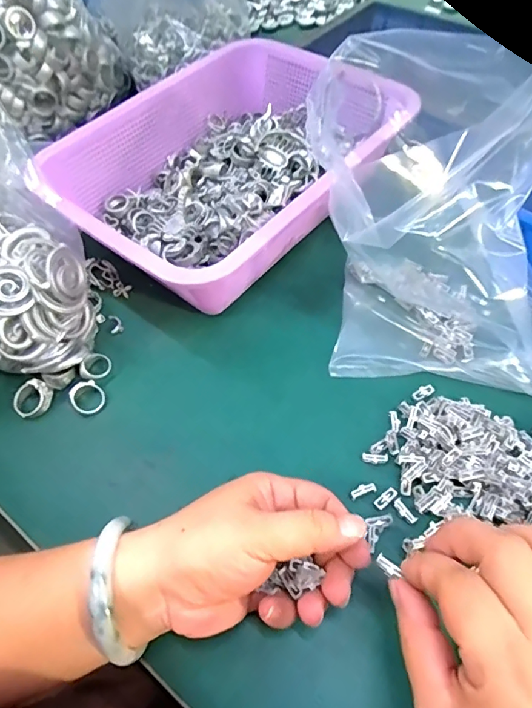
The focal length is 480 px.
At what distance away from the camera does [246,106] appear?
1.755 ft

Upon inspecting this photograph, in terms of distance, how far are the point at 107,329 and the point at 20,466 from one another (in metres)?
0.123

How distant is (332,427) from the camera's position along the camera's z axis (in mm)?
342

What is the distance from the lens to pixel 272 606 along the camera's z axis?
0.238m

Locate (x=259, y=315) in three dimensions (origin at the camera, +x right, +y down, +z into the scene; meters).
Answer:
(-0.005, -0.032, 0.400)

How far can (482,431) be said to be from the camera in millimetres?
316

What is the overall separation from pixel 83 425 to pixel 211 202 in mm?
225

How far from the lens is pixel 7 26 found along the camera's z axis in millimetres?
436

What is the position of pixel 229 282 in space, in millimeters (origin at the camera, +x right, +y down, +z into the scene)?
(-27, -53, 354)

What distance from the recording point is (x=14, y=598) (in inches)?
9.01

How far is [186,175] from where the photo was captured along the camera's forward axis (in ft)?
1.485

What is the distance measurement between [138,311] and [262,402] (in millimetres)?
139

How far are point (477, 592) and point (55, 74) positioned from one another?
0.548 meters

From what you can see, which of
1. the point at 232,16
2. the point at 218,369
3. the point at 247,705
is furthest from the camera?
the point at 232,16

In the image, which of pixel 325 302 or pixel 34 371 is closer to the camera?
pixel 34 371

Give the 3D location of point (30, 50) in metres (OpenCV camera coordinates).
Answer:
(-0.222, -0.286, 0.452)

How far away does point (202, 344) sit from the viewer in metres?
0.386

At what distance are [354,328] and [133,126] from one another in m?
0.283

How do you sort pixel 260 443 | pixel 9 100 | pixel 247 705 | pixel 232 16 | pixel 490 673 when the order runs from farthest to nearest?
pixel 232 16, pixel 9 100, pixel 260 443, pixel 247 705, pixel 490 673

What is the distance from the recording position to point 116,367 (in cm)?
37.5

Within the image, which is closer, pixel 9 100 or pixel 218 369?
pixel 218 369

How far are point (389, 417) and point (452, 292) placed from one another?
0.409 feet

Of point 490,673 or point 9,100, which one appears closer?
point 490,673
